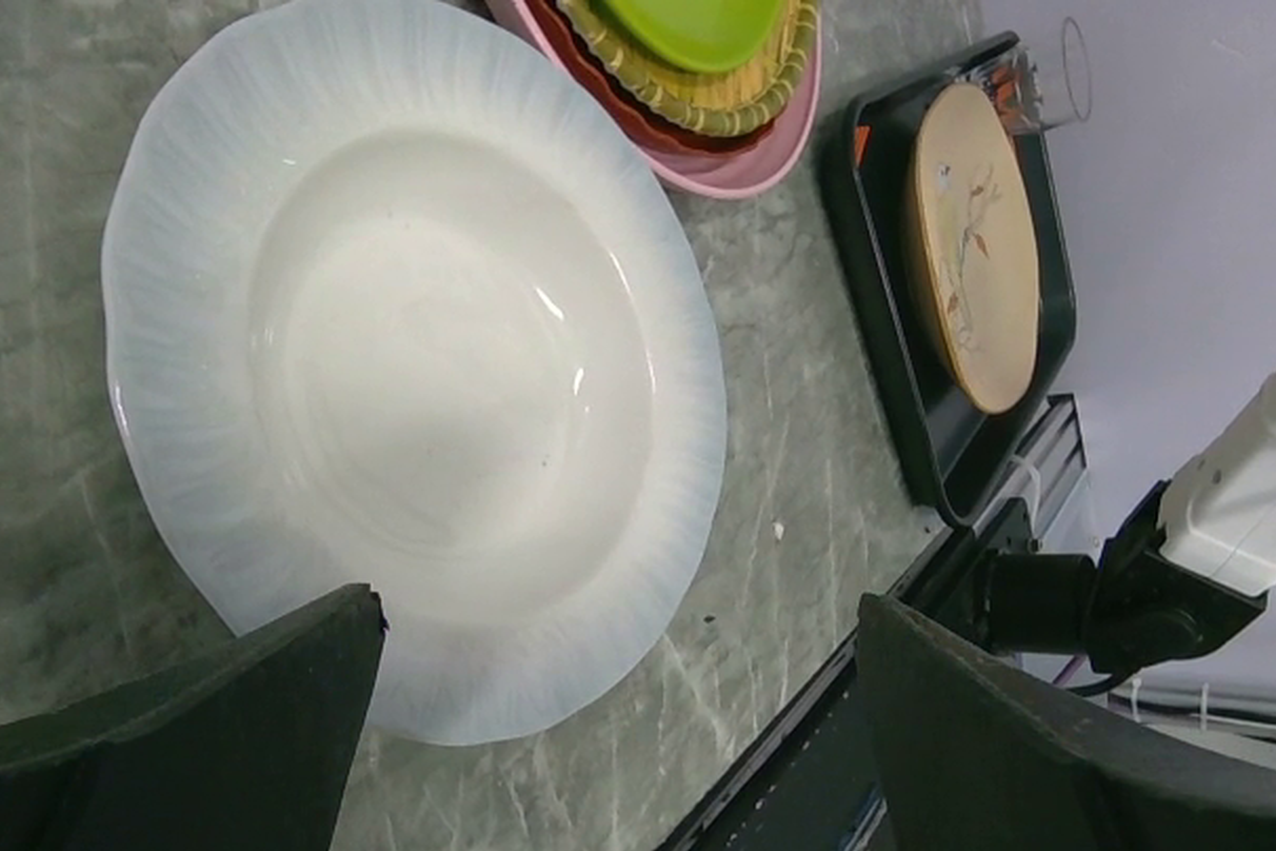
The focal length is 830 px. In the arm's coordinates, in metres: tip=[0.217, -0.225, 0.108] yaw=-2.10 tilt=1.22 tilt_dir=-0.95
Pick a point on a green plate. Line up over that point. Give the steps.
Green plate: at (710, 36)
Going straight down, the gripper lands at: (409, 611)
Error right in the image ≈ 0.102 m
Error up in the image ≈ 0.207 m
Image right, in the arm's axes = (cos(yaw), sin(yaw)) = (cos(-2.10), sin(-2.10)) = (-0.505, -0.863)
Image up, in the arm's axes = (-sin(yaw), cos(yaw)) = (0.863, -0.505)
Move = error right * image right + error up * image up = 0.102 * (-0.505, -0.863) + 0.207 * (0.863, -0.505) = (0.127, -0.193) m
Goal = tip + move = (0.217, -0.225) + (0.127, -0.193) = (0.344, -0.418) m
Length of the move = sqrt(0.127^2 + (-0.193)^2) = 0.231 m
Lined up before moving (within 0.02 m)? 0.231 >= 0.02, so no
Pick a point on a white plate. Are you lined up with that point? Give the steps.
White plate: at (415, 367)
Going straight down, the gripper lands at: (409, 611)
Error right in the image ≈ 0.011 m
Error up in the image ≈ 0.067 m
Image right, in the arm's axes = (cos(yaw), sin(yaw)) = (cos(-2.10), sin(-2.10)) = (-0.505, -0.863)
Image up, in the arm's axes = (-sin(yaw), cos(yaw)) = (0.863, -0.505)
Move = error right * image right + error up * image up = 0.011 * (-0.505, -0.863) + 0.067 * (0.863, -0.505) = (0.052, -0.043) m
Goal = tip + move = (0.217, -0.225) + (0.052, -0.043) = (0.269, -0.268) m
Length of the move = sqrt(0.052^2 + (-0.043)^2) = 0.067 m
Lined up (within 0.02 m)? 0.067 >= 0.02, so no
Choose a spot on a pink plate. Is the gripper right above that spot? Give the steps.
Pink plate: at (729, 177)
Going straight down, the gripper lands at: (409, 611)
Error right in the image ≈ 0.122 m
Error up in the image ≈ 0.164 m
Image right, in the arm's axes = (cos(yaw), sin(yaw)) = (cos(-2.10), sin(-2.10)) = (-0.505, -0.863)
Image up, in the arm's axes = (-sin(yaw), cos(yaw)) = (0.863, -0.505)
Move = error right * image right + error up * image up = 0.122 * (-0.505, -0.863) + 0.164 * (0.863, -0.505) = (0.080, -0.188) m
Goal = tip + move = (0.217, -0.225) + (0.080, -0.188) = (0.297, -0.413) m
Length of the move = sqrt(0.080^2 + (-0.188)^2) = 0.204 m
Lined up (within 0.02 m)? 0.204 >= 0.02, so no
